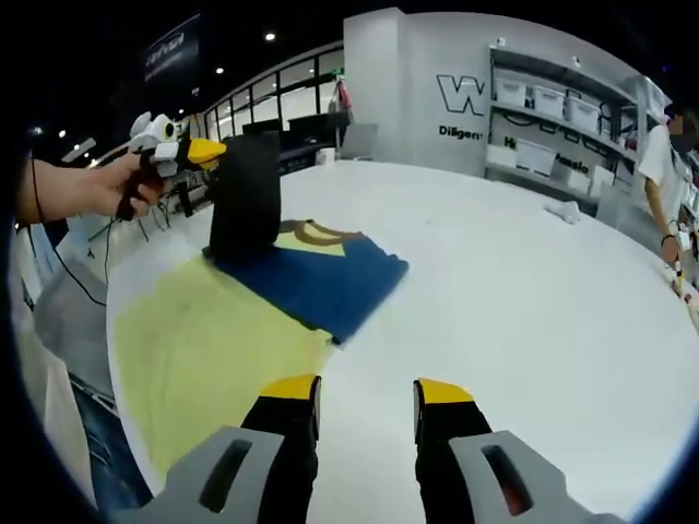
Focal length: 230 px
the spot at pixel (537,362) camera distance - 7.0 in
true distance the spot at pixel (448,141) to the spot at pixel (204,329) - 106.7 in
distance between the spot at pixel (537,362) and the spot at pixel (377,123) - 106.7 in
further back: the spot at pixel (204,329) or the spot at pixel (509,162) - the spot at pixel (509,162)
measured depth of the spot at pixel (448,141) - 84.5 in
depth reading for the spot at pixel (391,239) - 15.3 in
depth diff the spot at pixel (377,123) - the spot at pixel (401,186) - 60.9 in
